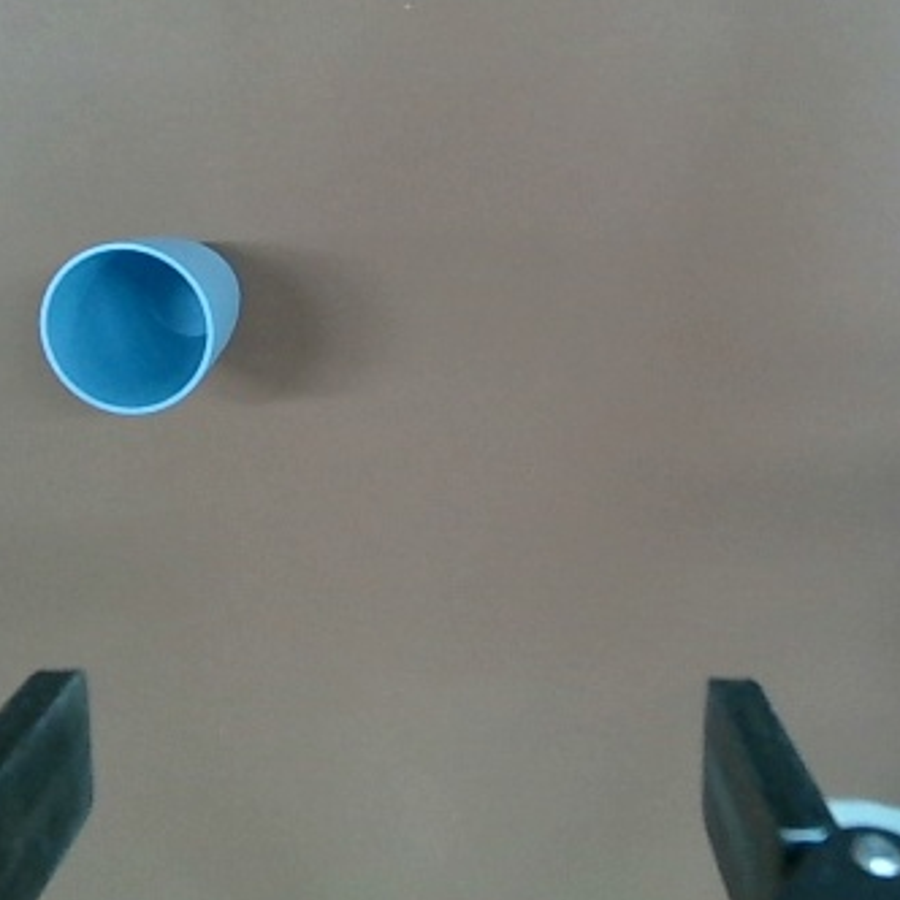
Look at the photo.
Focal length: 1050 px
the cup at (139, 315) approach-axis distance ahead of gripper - 405 millimeters
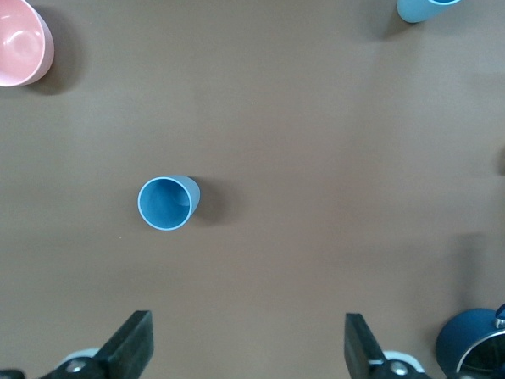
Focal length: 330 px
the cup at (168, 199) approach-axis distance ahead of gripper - 404 millimeters
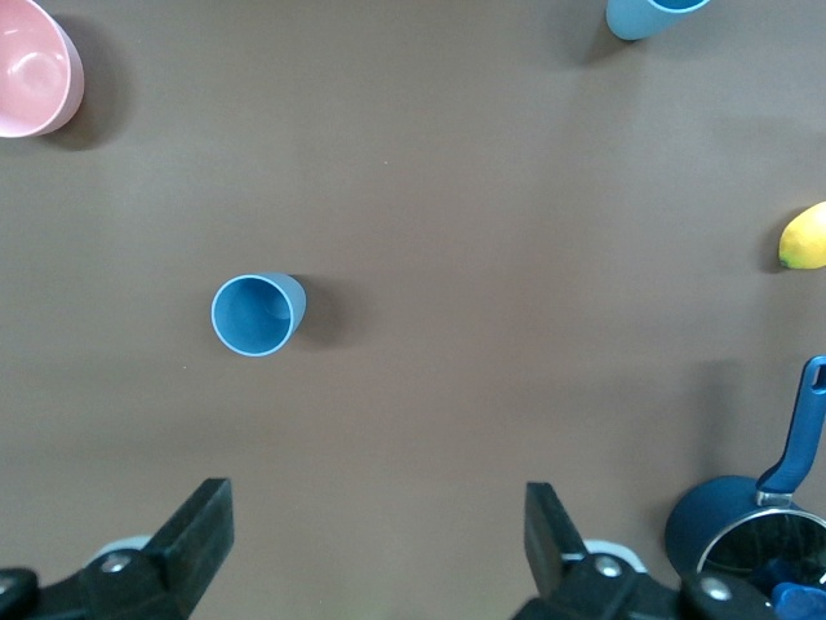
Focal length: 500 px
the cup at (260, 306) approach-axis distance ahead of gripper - 407 millimeters
